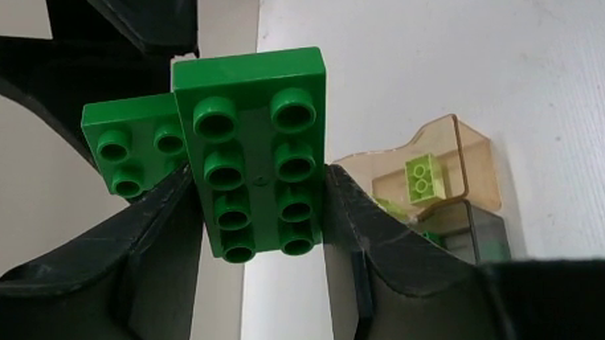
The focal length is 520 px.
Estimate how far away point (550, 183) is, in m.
0.450
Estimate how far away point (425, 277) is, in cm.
7.1
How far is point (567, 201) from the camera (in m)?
0.435
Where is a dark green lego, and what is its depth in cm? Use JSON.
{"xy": [253, 110], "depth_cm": 11.1}
